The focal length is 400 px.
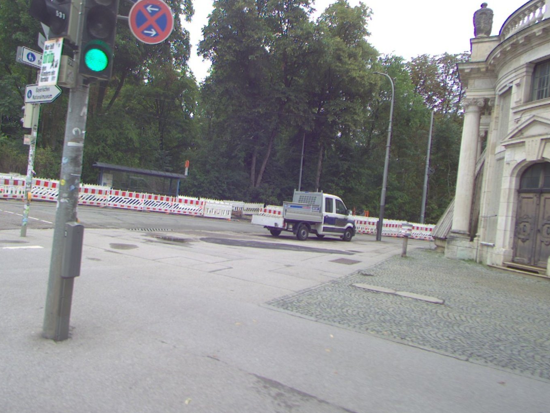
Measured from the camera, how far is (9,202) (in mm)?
18400

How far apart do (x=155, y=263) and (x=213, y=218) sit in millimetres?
19147

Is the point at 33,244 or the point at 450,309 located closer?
the point at 450,309

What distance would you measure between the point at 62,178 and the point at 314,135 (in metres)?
22.8

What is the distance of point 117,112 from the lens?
103ft

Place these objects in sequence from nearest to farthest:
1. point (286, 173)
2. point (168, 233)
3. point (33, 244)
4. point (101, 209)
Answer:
point (33, 244) < point (168, 233) < point (101, 209) < point (286, 173)

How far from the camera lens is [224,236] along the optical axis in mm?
16134

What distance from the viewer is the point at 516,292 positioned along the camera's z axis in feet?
31.9

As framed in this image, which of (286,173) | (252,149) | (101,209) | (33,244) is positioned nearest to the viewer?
(33,244)

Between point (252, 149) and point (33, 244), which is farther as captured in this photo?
point (252, 149)

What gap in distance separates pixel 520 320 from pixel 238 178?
3049 centimetres

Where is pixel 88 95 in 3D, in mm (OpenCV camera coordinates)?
(-1708, -977, 3540)

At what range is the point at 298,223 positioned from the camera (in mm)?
19035

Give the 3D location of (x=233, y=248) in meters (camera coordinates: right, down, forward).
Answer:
(-1.29, 1.23, 12.15)

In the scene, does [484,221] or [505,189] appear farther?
[484,221]

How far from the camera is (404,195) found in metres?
41.4

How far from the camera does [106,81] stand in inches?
136

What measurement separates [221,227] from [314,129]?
20.4 m

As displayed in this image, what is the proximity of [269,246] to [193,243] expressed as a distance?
8.47ft

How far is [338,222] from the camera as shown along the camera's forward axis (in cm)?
2094

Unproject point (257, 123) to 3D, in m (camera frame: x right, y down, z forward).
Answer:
(-1.63, -7.26, 36.42)

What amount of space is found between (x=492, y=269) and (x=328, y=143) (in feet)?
93.3

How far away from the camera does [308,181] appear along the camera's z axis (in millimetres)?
40214
